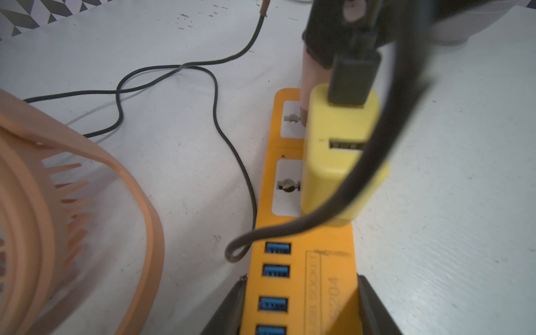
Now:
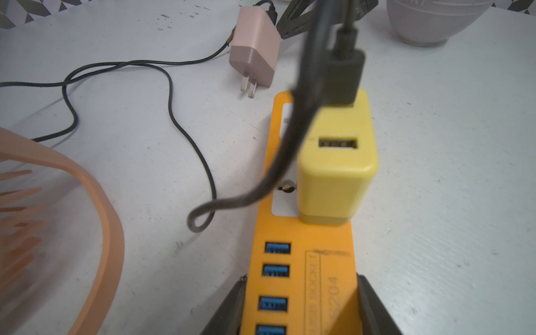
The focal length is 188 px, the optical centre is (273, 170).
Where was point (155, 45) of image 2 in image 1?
[177, 44]
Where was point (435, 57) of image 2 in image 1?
[458, 55]
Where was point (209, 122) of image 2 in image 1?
[236, 119]
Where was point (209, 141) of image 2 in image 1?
[238, 138]
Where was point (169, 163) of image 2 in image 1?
[201, 159]
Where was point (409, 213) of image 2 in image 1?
[442, 209]
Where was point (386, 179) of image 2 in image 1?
[418, 176]
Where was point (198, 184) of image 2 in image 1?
[231, 179]
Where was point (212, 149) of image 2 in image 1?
[242, 145]
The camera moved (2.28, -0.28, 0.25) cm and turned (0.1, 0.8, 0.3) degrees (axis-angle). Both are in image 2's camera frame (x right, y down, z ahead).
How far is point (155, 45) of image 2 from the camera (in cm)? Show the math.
Same point in image 1: (177, 44)
Lens distortion: small, but non-square pixels can throw off triangulation
Depth by eye ≈ 24.7 cm
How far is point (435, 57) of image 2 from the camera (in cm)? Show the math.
Same point in image 1: (458, 55)
Lens distortion: small, but non-square pixels can throw off triangulation
Depth by eye ≈ 21.9 cm
